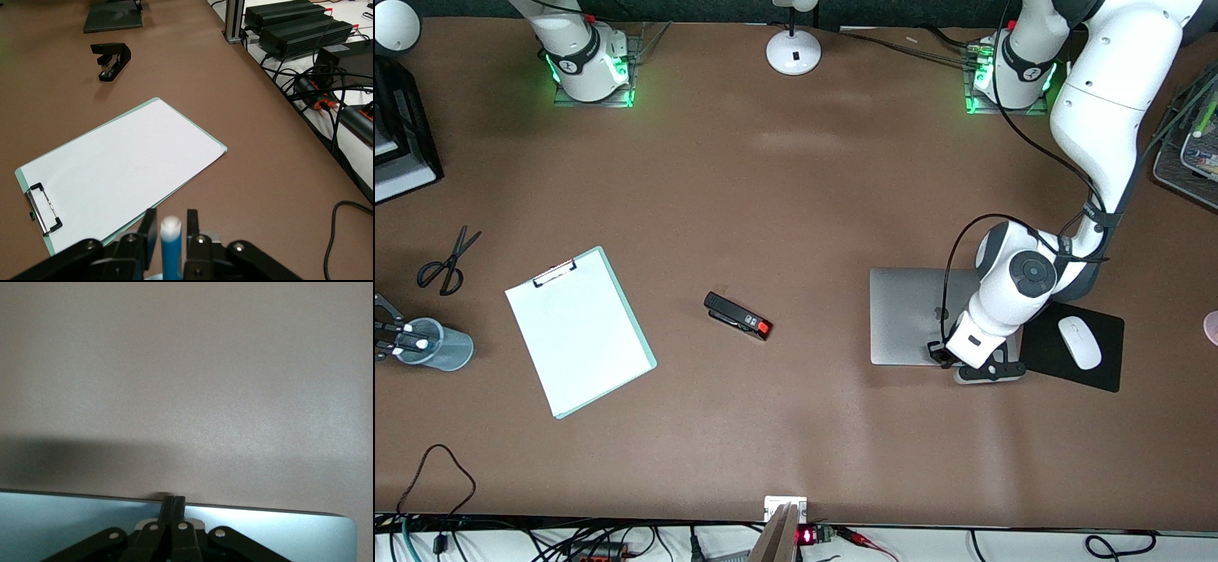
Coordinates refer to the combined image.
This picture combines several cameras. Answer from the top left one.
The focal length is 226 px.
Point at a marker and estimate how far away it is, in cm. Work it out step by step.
Location: (170, 248)
Opposite edges: (161, 247), (181, 247)
Size in pixels = 181 − 161 = 20 px
True size ≈ 1.4 cm
Depth = focal length × true size ÷ size in pixels = 226 × 1.4 ÷ 20 = 15.8 cm
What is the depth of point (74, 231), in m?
0.311
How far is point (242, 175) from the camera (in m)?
0.371
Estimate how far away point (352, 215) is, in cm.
31.7
